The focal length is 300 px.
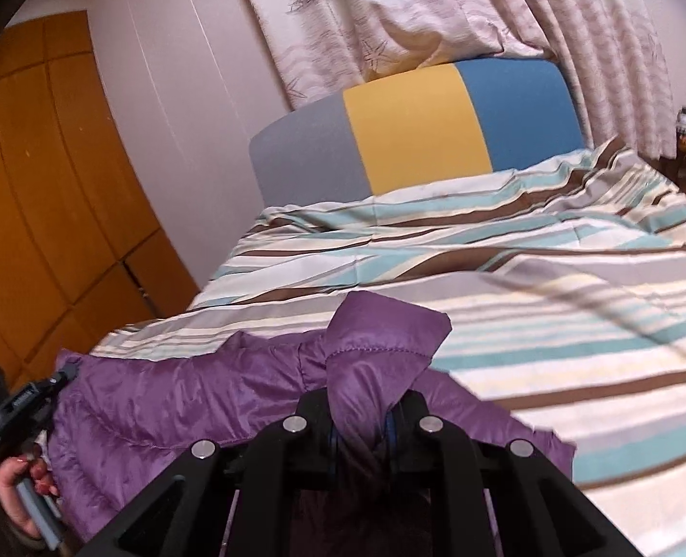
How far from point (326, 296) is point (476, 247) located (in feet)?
0.78

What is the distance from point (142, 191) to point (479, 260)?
187.9cm

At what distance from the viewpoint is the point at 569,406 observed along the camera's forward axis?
0.18m

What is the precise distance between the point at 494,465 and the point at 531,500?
1.9 cm

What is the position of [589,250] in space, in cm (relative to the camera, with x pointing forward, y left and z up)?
(28.7, -32.0, 4.2)

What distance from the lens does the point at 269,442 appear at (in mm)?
65

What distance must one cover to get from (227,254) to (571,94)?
5.929ft

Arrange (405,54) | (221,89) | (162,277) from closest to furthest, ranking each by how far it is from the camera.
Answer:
(405,54), (221,89), (162,277)

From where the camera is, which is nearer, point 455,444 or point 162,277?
point 455,444

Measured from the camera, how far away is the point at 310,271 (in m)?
0.59

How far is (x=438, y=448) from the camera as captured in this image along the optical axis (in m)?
0.06

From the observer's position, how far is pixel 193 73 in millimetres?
1058

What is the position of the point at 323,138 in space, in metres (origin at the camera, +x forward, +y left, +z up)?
(0.887, 0.068, 0.457)

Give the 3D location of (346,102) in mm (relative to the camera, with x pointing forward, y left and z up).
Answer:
(842, -4, 572)

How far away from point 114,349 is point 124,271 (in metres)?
0.91

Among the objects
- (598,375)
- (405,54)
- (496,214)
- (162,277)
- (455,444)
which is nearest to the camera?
(455,444)

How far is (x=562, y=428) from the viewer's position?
0.17 meters

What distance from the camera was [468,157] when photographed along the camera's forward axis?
2.578ft

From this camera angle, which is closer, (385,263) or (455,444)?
(455,444)

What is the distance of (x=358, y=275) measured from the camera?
20.19 inches

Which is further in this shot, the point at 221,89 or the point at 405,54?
the point at 221,89

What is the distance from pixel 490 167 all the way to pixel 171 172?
156.1 centimetres

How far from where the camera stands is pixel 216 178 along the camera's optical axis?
1366 millimetres
